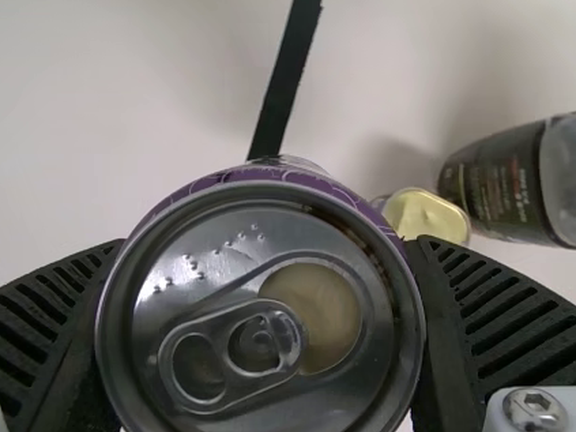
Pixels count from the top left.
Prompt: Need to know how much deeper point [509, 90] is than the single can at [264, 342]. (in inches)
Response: 11.1 in

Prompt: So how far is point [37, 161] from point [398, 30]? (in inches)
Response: 9.6 in

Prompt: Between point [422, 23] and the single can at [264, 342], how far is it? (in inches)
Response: 12.8 in

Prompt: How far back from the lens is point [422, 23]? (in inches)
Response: 14.2 in

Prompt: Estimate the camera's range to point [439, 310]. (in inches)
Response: 3.6 in

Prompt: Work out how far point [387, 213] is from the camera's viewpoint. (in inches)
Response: 12.0 in

